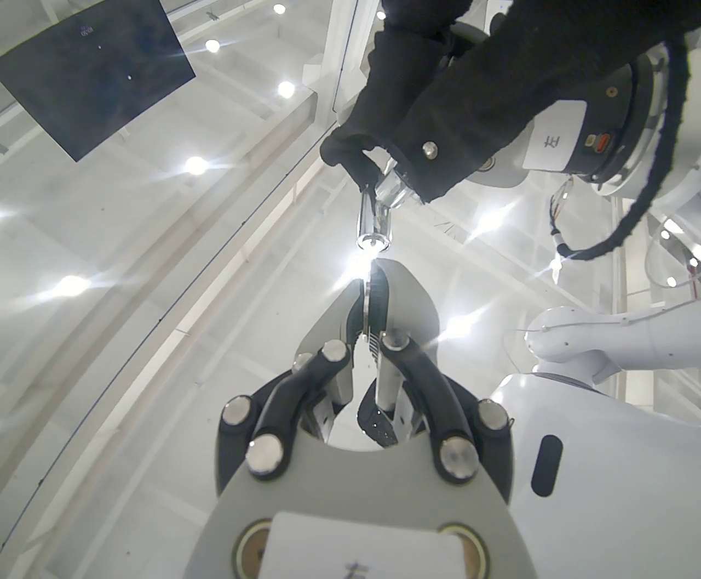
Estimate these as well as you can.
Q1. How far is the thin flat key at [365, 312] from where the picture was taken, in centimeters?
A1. 11.7 centimeters

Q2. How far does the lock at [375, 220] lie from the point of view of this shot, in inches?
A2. 5.3 inches

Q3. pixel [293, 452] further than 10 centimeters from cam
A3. No

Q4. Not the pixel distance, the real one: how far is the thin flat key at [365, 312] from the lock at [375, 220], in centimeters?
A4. 4.8 centimeters

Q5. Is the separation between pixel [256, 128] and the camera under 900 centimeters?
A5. Yes

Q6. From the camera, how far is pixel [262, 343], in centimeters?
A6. 357.5 centimeters

